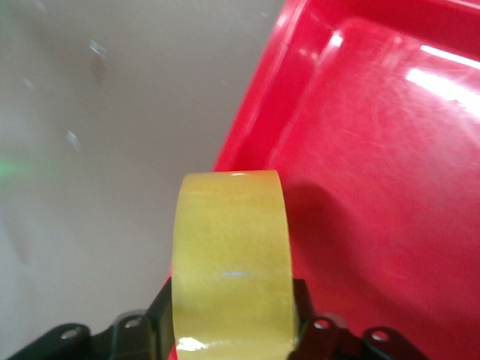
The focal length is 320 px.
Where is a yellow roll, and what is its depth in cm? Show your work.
Pixel: (231, 264)
Edge pixels: (172, 276), (291, 272)
Size in pixels = sqrt((291 - 172)^2 + (276 - 272)^2) = 119 px
Physical size ≈ 5.2 cm
Depth = focal length * physical size / size in pixels = 320 * 5.2 / 119 = 14.0 cm
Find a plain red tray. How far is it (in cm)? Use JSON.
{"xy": [383, 106], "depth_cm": 18.6}
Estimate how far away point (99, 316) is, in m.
0.405
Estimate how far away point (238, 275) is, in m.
0.139
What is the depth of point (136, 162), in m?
0.346
